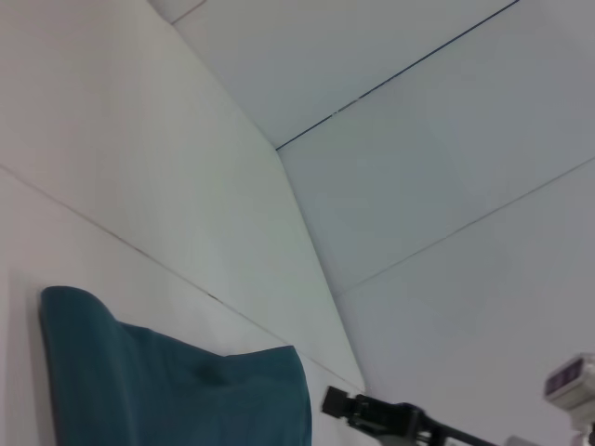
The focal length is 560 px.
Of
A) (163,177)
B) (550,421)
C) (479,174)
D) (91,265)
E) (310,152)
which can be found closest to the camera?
(91,265)

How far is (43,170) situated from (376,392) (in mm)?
685

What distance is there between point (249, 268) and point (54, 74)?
0.312 metres

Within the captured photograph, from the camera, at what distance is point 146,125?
24.67 inches

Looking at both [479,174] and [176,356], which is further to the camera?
[479,174]

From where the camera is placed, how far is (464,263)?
0.955 meters

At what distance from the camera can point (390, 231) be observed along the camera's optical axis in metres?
1.042

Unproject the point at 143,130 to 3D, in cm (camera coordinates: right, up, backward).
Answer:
(-15.9, 10.4, -61.2)

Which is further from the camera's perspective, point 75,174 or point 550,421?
point 550,421

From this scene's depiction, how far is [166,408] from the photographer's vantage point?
39.4cm

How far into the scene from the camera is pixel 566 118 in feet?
3.201

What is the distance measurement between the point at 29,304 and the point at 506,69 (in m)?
0.977

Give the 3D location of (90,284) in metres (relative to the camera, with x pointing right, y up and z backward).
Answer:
(-0.136, -0.040, -0.387)

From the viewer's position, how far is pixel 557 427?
2.619 ft

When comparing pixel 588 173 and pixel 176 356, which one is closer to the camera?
pixel 176 356

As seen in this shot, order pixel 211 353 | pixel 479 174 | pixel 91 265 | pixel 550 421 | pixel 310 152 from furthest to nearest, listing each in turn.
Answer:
pixel 310 152
pixel 479 174
pixel 550 421
pixel 211 353
pixel 91 265

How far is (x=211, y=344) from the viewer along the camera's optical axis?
0.504 m

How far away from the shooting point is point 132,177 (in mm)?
531

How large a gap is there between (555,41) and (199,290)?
855mm

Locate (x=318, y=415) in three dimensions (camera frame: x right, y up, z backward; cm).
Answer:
(3.1, -21.9, -65.7)

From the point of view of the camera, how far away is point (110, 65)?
62.1cm

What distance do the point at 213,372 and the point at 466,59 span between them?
2.868 ft

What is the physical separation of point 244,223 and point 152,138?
193mm
